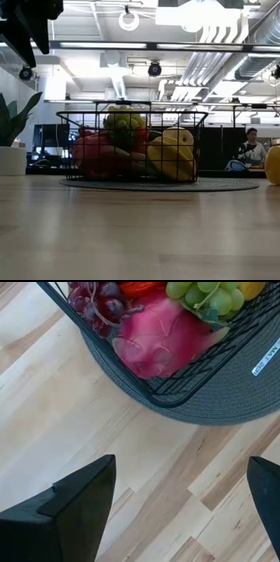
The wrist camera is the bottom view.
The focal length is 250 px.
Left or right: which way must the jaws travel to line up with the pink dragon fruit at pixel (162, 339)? left
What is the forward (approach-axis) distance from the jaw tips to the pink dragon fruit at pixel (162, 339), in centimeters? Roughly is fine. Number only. 16
